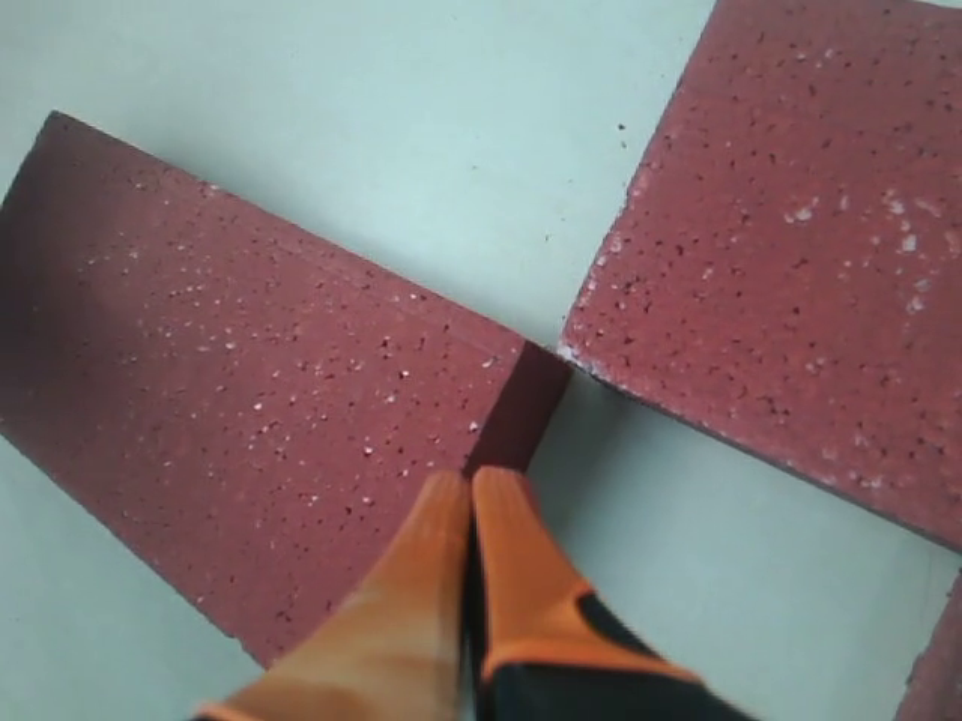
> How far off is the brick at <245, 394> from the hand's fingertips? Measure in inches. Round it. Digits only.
5
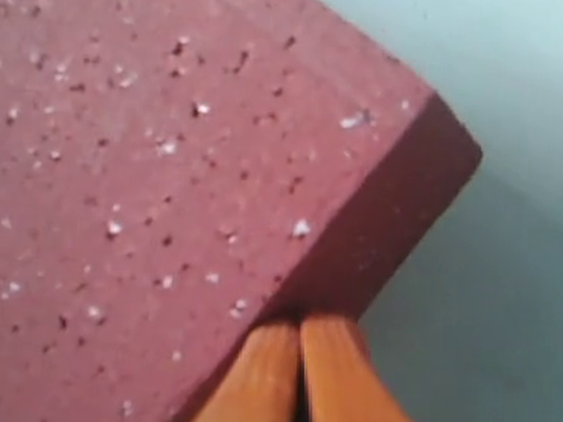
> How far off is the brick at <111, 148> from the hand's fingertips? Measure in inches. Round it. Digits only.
2
